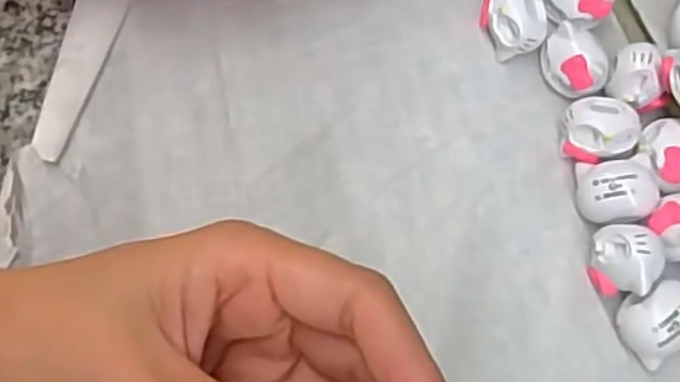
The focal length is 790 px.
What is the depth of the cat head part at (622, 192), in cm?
26.0
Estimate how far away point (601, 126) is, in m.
0.258
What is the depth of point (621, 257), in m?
0.239
